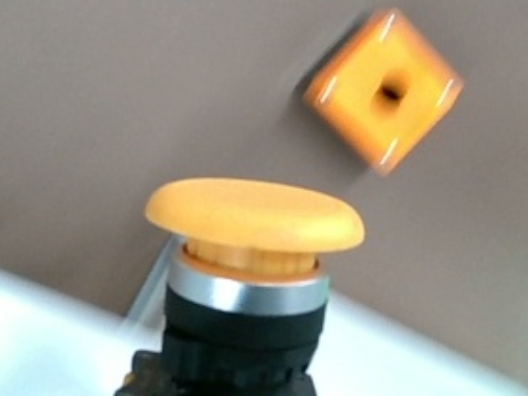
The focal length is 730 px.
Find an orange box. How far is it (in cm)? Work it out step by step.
Pixel: (385, 87)
Edges: (342, 45), (428, 131)
Size in the image = √((428 - 342)² + (131 - 45)²) = 122 px
True size ≈ 8.6 cm
Depth = focal length · true size / size in the image = 730 · 8.6 / 122 = 51.5 cm
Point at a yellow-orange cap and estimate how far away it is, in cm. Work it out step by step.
Pixel: (268, 229)
Edges: (145, 212), (360, 243)
Size in the image = √((360 - 145)² + (243 - 212)²) = 217 px
True size ≈ 3.9 cm
Depth = focal length · true size / size in the image = 730 · 3.9 / 217 = 13.1 cm
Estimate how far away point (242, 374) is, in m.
0.127
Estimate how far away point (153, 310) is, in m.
0.533
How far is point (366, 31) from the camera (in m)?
0.517
